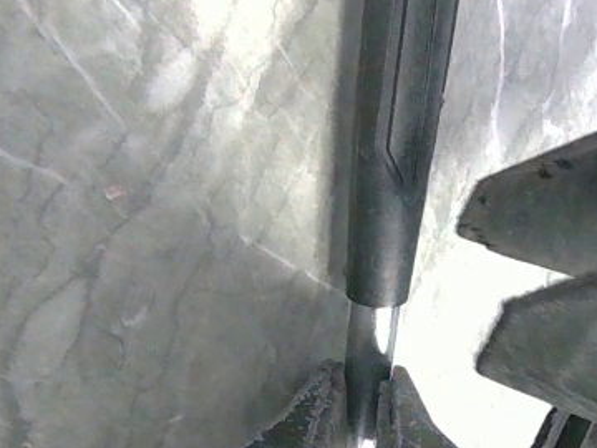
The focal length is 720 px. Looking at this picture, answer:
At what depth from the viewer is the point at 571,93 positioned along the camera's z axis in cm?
19.3

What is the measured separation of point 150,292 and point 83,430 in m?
0.02

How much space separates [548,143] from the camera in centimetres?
19.2

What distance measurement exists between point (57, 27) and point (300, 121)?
0.145ft

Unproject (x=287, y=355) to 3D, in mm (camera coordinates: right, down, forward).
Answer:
(-2, 26, 140)

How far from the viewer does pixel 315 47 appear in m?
0.13

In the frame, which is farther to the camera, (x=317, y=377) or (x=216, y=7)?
(x=317, y=377)

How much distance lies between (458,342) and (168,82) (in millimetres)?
112

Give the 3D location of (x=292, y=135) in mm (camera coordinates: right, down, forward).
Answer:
(-1, -15, 127)

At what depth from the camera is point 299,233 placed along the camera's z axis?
13.4cm

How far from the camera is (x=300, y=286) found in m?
0.14

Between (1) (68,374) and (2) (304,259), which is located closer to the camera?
(1) (68,374)

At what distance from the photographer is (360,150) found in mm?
130

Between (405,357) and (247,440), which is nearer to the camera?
(247,440)

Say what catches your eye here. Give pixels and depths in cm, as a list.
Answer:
- handle [403,107]: 12.4 cm

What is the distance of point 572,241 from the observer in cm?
13.6

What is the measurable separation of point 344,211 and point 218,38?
44 mm

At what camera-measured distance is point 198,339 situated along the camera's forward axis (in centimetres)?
12.4
